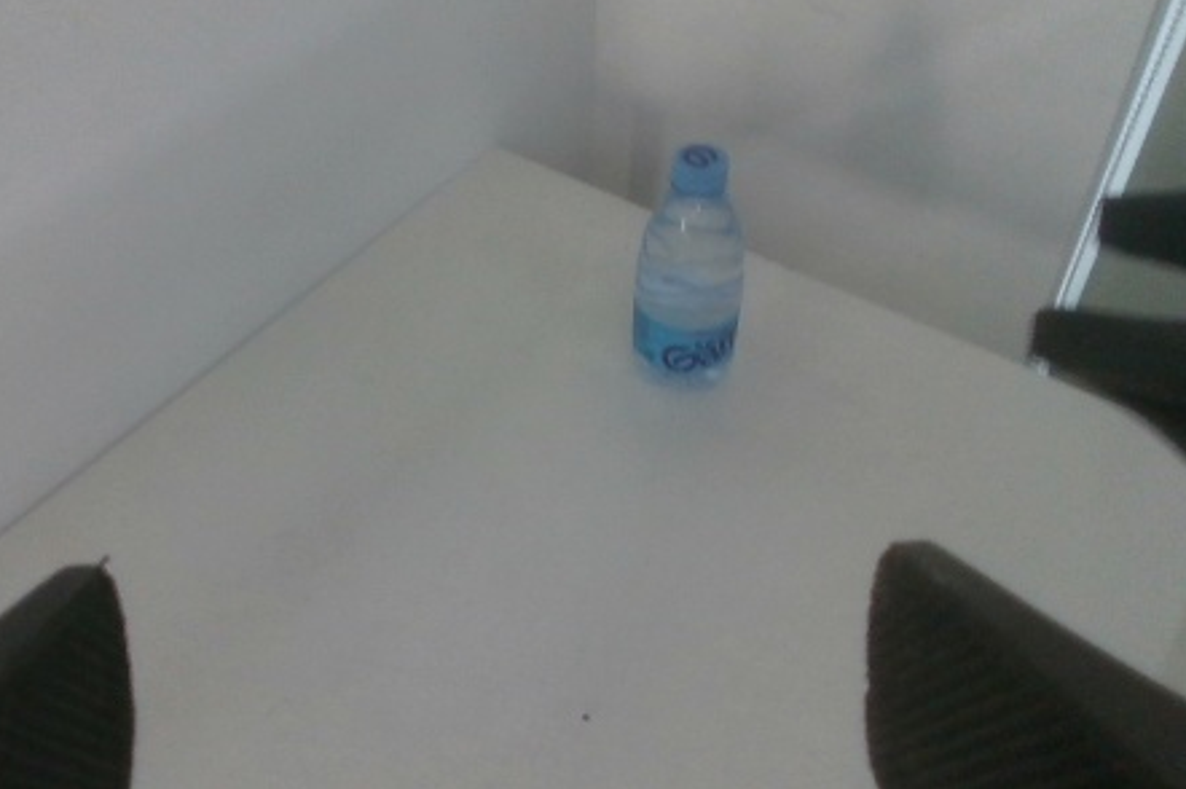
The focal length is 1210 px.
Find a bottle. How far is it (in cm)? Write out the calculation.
Position in the image: (690, 242)
Opposite edges: (640, 260), (742, 269)
Size in pixels = √((742 - 640)² + (269 - 260)²) = 102 px
Physical size ≈ 5.9 cm
Depth = focal length · physical size / size in pixels = 1210 · 5.9 / 102 = 70.0 cm
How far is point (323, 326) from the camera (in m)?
0.840
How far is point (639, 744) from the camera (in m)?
0.604
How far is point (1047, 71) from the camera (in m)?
0.803
